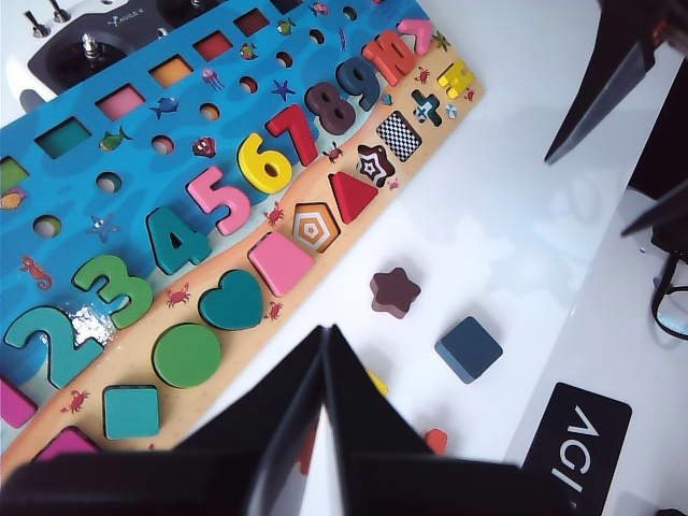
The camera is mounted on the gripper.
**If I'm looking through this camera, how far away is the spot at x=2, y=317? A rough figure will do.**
Its depth is about 249 millimeters.

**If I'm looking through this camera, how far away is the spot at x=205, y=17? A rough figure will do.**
Its depth is about 342 millimeters.

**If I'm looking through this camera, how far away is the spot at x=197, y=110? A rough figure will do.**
Its depth is about 321 millimeters.

